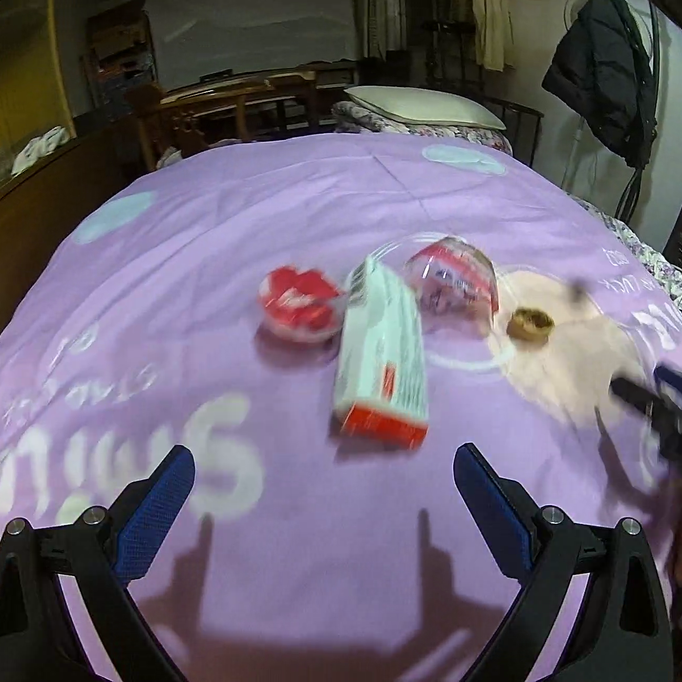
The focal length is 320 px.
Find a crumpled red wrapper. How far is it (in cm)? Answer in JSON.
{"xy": [297, 304], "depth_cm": 18.5}
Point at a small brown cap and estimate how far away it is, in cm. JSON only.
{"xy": [528, 324], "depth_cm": 19.2}
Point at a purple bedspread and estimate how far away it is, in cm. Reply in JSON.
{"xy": [198, 273], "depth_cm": 26.1}
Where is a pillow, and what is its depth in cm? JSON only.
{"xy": [423, 107], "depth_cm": 97.8}
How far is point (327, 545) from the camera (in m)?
0.132
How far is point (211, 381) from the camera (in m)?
0.190
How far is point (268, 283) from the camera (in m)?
0.188
